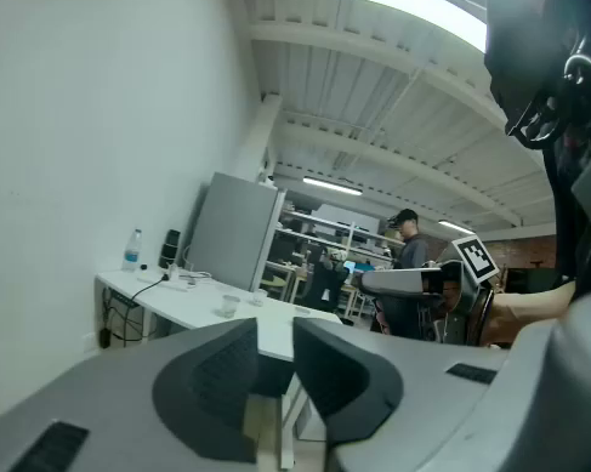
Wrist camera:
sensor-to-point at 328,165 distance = 11.4 ft
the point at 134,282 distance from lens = 2.3 ft
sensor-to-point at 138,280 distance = 2.4 ft
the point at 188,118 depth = 3.3 ft
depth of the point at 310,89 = 5.9 ft
